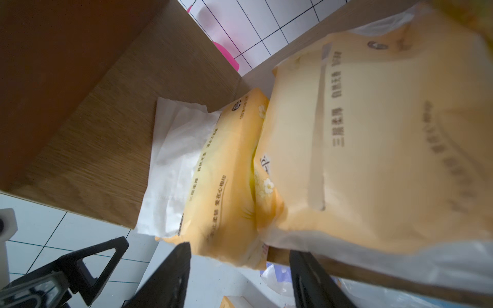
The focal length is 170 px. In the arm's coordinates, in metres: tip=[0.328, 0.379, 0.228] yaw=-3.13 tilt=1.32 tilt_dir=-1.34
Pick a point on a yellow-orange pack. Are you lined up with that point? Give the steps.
Yellow-orange pack: pixel (226, 173)
Where the gripper would land, going straight down: (242, 252)
Error right in the picture ~ 0.002 m
Error up in the picture ~ 0.039 m
Picture right, in the arm's axes = (cos(yaw), sin(yaw)) = (cos(-3.13), sin(-3.13)) = (-1.000, -0.012)
Picture up, in the arm's axes = (-sin(yaw), cos(yaw)) = (0.012, -1.000)
Move = error right * picture right + error up * picture up = 0.002 * (-1.000, -0.012) + 0.039 * (0.012, -1.000) = (-0.002, -0.039) m
Goal = tip + move = (0.328, 0.379) + (-0.002, -0.039) = (0.326, 0.340) m
Distance to move = sqrt((-0.002)**2 + (-0.039)**2) = 0.039 m
Lined up (within 0.02 m)? 0.039 >= 0.02, so no
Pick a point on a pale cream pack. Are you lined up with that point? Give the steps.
Pale cream pack: pixel (373, 133)
Where the gripper would land, going straight down: (242, 252)
Error right in the picture ~ 0.077 m
Error up in the picture ~ 0.017 m
Picture right, in the arm's axes = (cos(yaw), sin(yaw)) = (cos(-3.13), sin(-3.13)) = (-1.000, -0.012)
Picture up, in the arm's axes = (-sin(yaw), cos(yaw)) = (0.012, -1.000)
Move = error right * picture right + error up * picture up = 0.077 * (-1.000, -0.012) + 0.017 * (0.012, -1.000) = (-0.077, -0.018) m
Goal = tip + move = (0.328, 0.379) + (-0.077, -0.018) = (0.251, 0.361) m
Distance to move = sqrt((-0.077)**2 + (-0.018)**2) = 0.079 m
Lined up (within 0.02 m)? 0.079 >= 0.02, so no
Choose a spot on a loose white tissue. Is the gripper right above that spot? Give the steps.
Loose white tissue: pixel (176, 149)
Where the gripper would land, going straight down: (242, 252)
Error right in the picture ~ -0.048 m
Error up in the picture ~ 0.081 m
Picture right, in the arm's axes = (cos(yaw), sin(yaw)) = (cos(-3.13), sin(-3.13)) = (-1.000, -0.012)
Picture up, in the arm's axes = (-sin(yaw), cos(yaw)) = (0.012, -1.000)
Move = error right * picture right + error up * picture up = -0.048 * (-1.000, -0.012) + 0.081 * (0.012, -1.000) = (0.049, -0.080) m
Goal = tip + move = (0.328, 0.379) + (0.049, -0.080) = (0.377, 0.299) m
Distance to move = sqrt(0.049**2 + (-0.080)**2) = 0.094 m
Lined up (within 0.02 m)? 0.094 >= 0.02, so no
